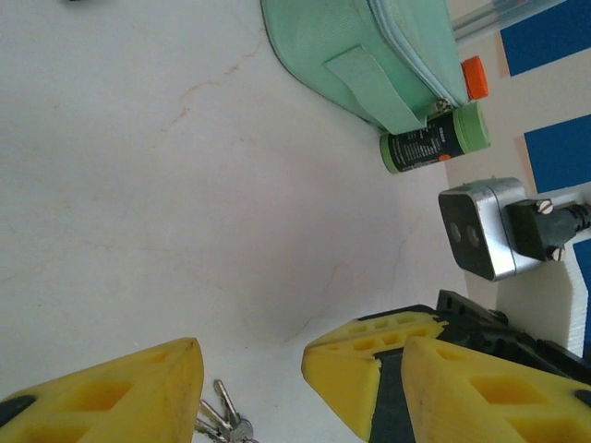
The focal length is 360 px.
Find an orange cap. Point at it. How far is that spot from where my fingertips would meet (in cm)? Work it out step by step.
Where the fingertips would meet: pixel (302, 354), depth ≈ 9.3 cm
Orange cap: pixel (476, 85), depth ≈ 43.6 cm
Forward = object depth - fingertip depth = 43.6 - 9.3 = 34.3 cm
Right of the fingertips ≈ 21.7 cm
Down from the fingertips ≈ -19.7 cm
Total distance = √(forward² + right² + down²) = √(34.3² + 21.7² + (-19.7)²) = 45.1 cm
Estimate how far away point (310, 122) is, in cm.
30.8
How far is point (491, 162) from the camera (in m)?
0.659
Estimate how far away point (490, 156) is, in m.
0.661
